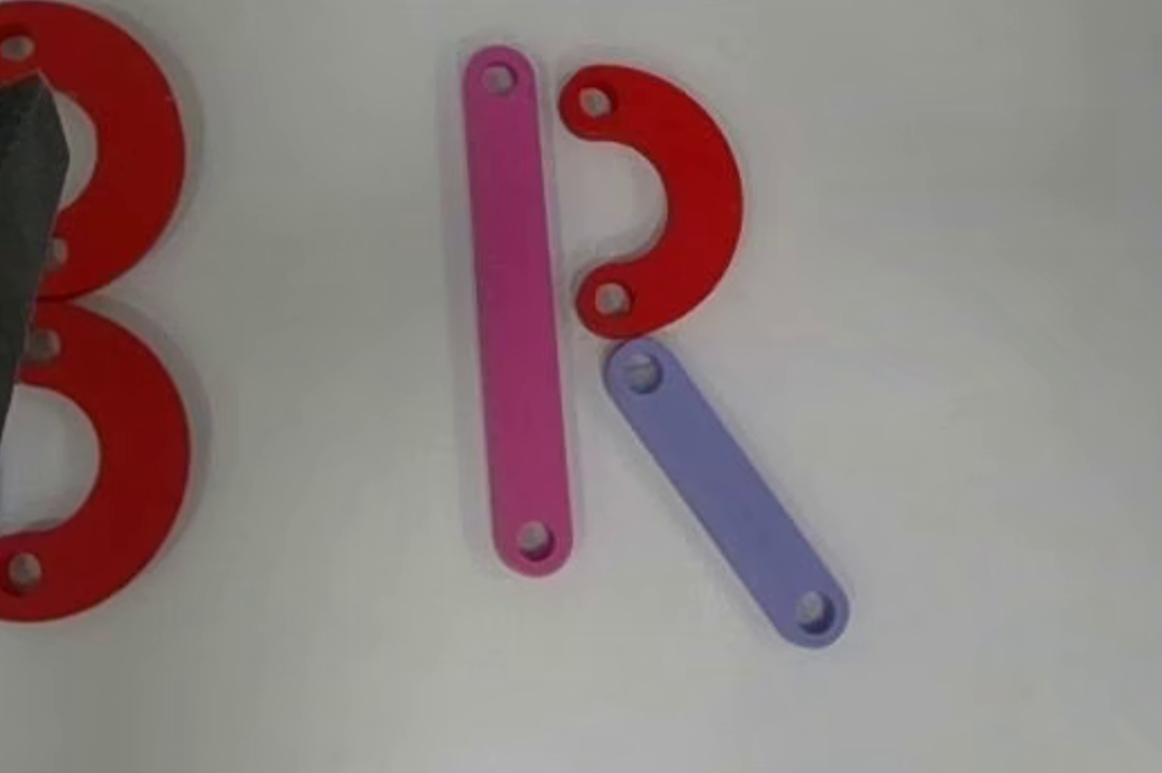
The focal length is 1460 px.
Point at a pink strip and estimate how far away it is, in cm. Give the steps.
Pixel: (527, 457)
Endpoints: (499, 45), (535, 574)
Size in the image = sqrt((535 - 499)**2 + (574 - 45)**2) = 530 px
True size ~ 13.0 cm
Depth = focal length * true size / size in the image = 1460 * 13.0 / 530 = 35.8 cm
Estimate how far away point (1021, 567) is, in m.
0.37
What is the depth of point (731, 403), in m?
0.36
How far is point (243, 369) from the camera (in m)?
0.34
